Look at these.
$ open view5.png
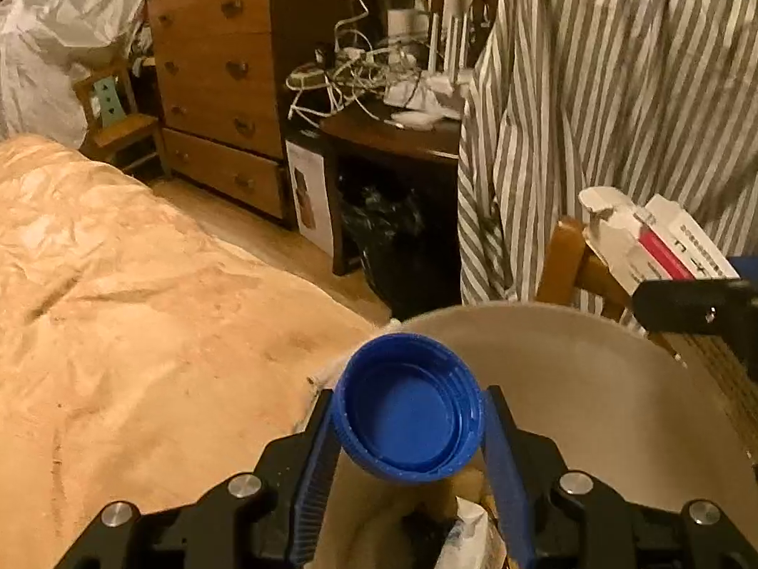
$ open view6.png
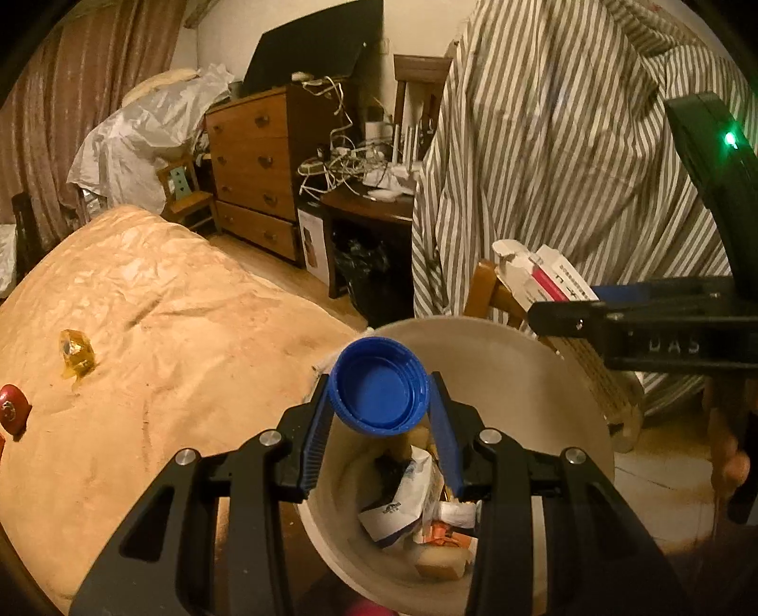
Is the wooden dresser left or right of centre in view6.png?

Left.

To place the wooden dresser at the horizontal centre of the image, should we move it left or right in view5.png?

Right.

